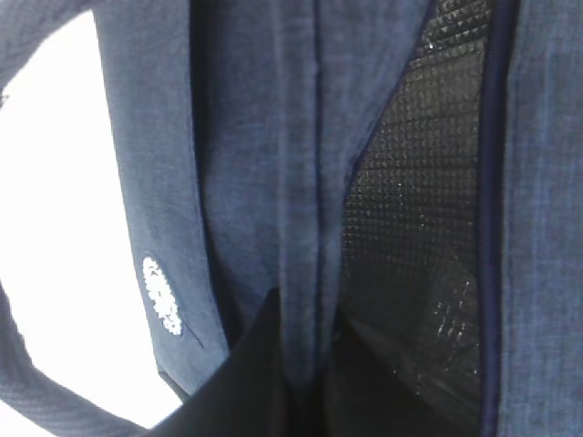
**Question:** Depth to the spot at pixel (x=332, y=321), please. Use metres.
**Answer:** Roughly 0.096 m

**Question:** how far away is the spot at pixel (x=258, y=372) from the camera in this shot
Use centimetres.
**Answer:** Roughly 7.9 cm

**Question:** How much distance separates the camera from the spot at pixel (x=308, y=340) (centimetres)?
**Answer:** Roughly 9.5 cm

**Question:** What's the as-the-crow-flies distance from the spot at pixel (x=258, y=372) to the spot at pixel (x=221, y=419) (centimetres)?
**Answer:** Roughly 1.5 cm

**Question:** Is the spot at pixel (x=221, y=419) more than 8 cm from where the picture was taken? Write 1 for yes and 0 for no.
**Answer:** 0

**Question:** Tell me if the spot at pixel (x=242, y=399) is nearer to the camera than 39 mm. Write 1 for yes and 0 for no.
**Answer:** 0

